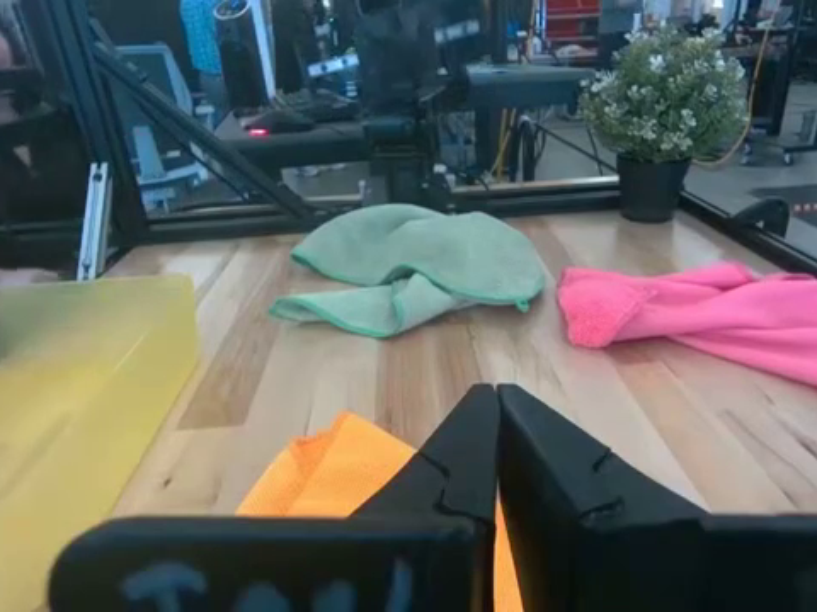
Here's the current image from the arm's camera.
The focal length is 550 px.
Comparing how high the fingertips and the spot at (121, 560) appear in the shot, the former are higher.
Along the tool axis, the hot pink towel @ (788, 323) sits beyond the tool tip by 29 cm.
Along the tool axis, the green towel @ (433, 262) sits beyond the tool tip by 42 cm.
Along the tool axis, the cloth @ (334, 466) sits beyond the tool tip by 16 cm.
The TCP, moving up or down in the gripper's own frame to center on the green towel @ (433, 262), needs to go 9 cm down.
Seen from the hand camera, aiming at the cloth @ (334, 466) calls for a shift down.
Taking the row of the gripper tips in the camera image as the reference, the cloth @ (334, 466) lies below it.
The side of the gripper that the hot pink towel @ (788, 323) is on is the right.
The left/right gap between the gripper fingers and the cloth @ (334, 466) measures 7 cm left.
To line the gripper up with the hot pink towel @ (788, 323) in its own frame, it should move 25 cm right and 10 cm down.
